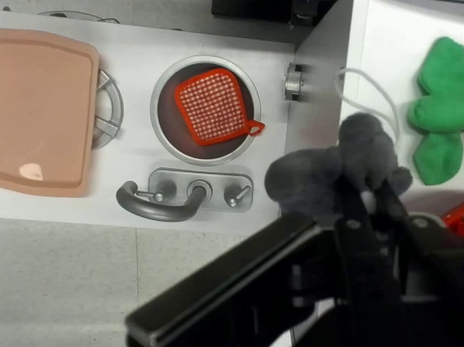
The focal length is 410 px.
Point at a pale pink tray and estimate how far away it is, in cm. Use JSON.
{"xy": [38, 112], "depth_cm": 57.3}
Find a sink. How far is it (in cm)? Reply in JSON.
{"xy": [168, 129], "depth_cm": 62.1}
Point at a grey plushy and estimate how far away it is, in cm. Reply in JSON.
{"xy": [303, 180], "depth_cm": 16.2}
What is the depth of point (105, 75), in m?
0.58
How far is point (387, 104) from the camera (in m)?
0.24
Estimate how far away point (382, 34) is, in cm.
23.8
